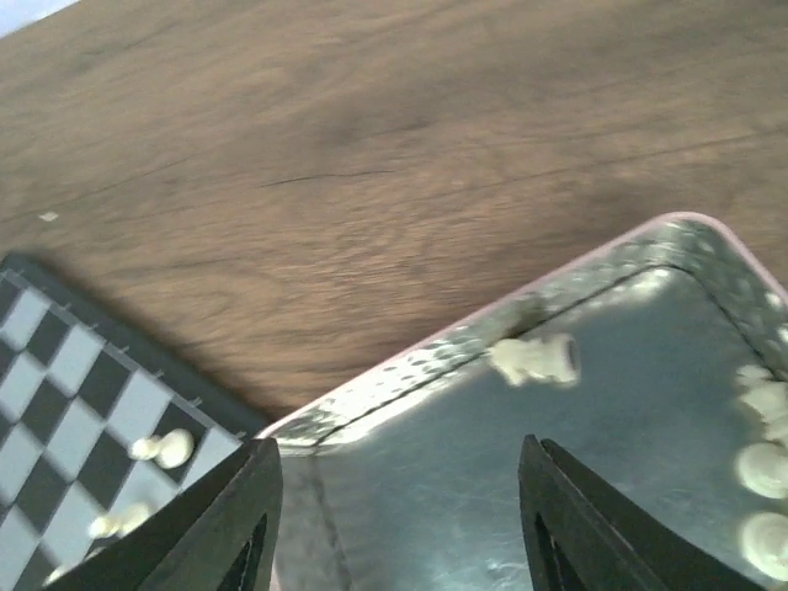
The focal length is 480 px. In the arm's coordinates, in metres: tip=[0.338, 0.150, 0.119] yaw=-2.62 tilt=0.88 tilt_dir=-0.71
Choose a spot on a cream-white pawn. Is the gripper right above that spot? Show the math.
Cream-white pawn: at (170, 450)
Where the gripper would land: (498, 477)
Gap right in the picture ≈ -0.141 m
Gap up in the picture ≈ 0.011 m
Picture right, in the arm's axes = (cos(yaw), sin(yaw)) = (cos(-2.62), sin(-2.62)) = (-0.867, -0.498)
Picture up, in the arm's axes = (-sin(yaw), cos(yaw)) = (0.498, -0.867)
Move = gap right * picture right + gap up * picture up = -0.141 * (-0.867, -0.498) + 0.011 * (0.498, -0.867) = (0.128, 0.061) m
New position = tip + move = (0.338, 0.150) + (0.128, 0.061) = (0.466, 0.211) m
Length of the move = sqrt(0.128^2 + 0.061^2) = 0.142 m
Lined up (within 0.02 m)? 0.142 >= 0.02, so no
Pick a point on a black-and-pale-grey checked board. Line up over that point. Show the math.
Black-and-pale-grey checked board: at (89, 387)
Where the gripper would land: (498, 477)
Gap right in the picture ≈ -0.215 m
Gap up in the picture ≈ 0.045 m
Picture right, in the arm's axes = (cos(yaw), sin(yaw)) = (cos(-2.62), sin(-2.62)) = (-0.867, -0.498)
Picture up, in the arm's axes = (-sin(yaw), cos(yaw)) = (0.498, -0.867)
Move = gap right * picture right + gap up * picture up = -0.215 * (-0.867, -0.498) + 0.045 * (0.498, -0.867) = (0.209, 0.068) m
New position = tip + move = (0.338, 0.150) + (0.209, 0.068) = (0.547, 0.218) m
Length of the move = sqrt(0.209^2 + 0.068^2) = 0.220 m
Lined up before the move (within 0.02 m)? 0.220 >= 0.02, so no
